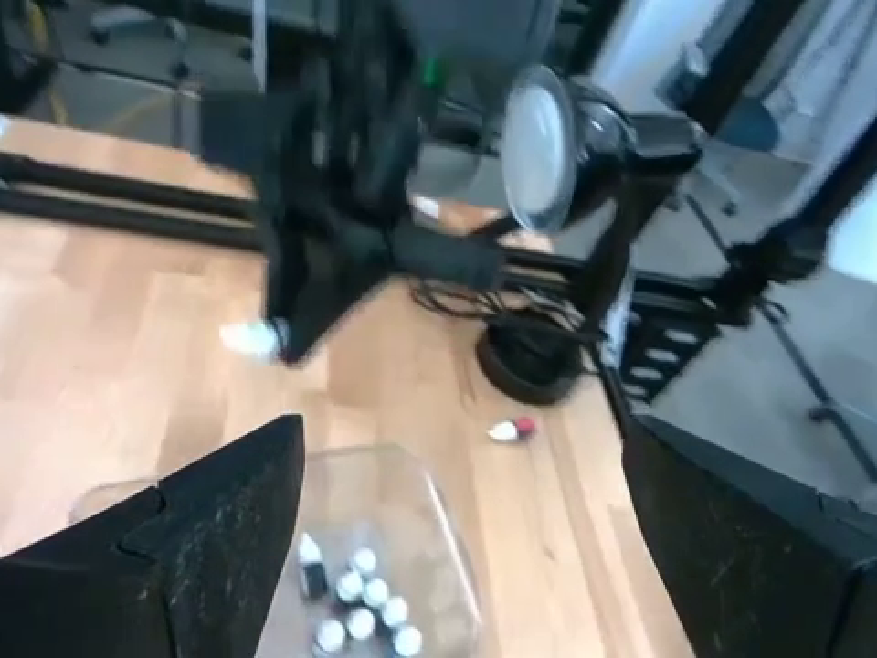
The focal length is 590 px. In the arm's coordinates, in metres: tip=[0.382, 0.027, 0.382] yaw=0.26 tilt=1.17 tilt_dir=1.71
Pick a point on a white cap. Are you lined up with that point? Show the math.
White cap: at (362, 622)
Going straight down, the gripper lands: below the picture
Error right in the picture: about 0.044 m
Error up in the picture: about 0.097 m
Picture right, in the arm's axes = (cos(yaw), sin(yaw)) = (cos(0.26), sin(0.26)) = (0.966, 0.257)
Picture up, in the arm's axes = (-sin(yaw), cos(yaw)) = (-0.257, 0.966)
Move = error right * picture right + error up * picture up = 0.044 * (0.966, 0.257) + 0.097 * (-0.257, 0.966) = (0.018, 0.105) m
Goal = tip + move = (0.382, 0.027) + (0.018, 0.105) = (0.400, 0.132) m
Distance to move = sqrt(0.018^2 + 0.105^2) = 0.107 m
Lined up (within 0.02 m)? 0.107 >= 0.02, so no
